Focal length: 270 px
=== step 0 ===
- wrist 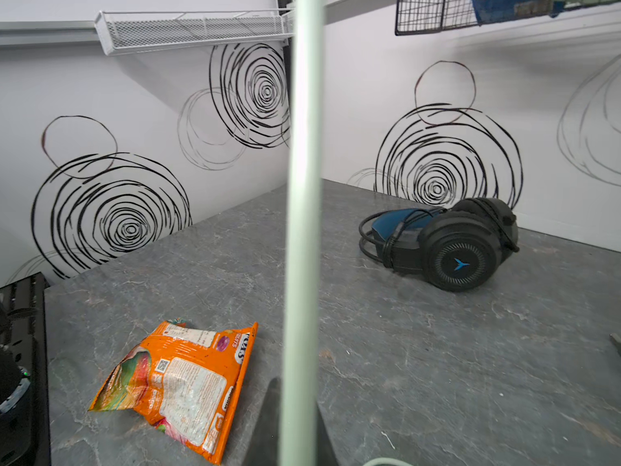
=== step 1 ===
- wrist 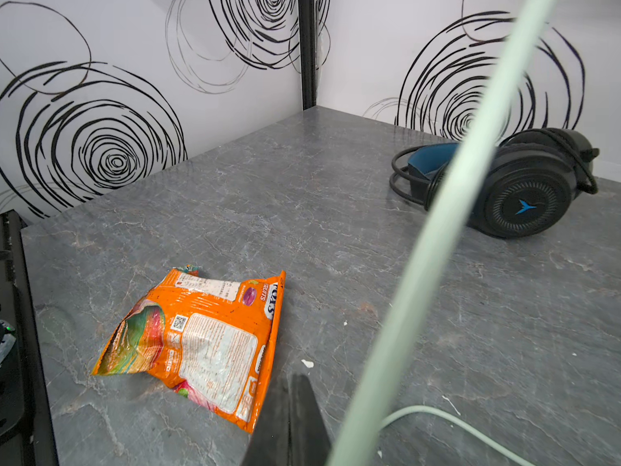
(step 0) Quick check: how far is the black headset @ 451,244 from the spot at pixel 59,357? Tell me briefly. Close to 544 mm.
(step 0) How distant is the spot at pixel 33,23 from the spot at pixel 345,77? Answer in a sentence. I get 637 mm.
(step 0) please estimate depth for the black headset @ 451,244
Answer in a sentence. The black headset @ 451,244 sits about 367 mm away.
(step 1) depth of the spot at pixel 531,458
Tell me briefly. 202 mm, roughly.
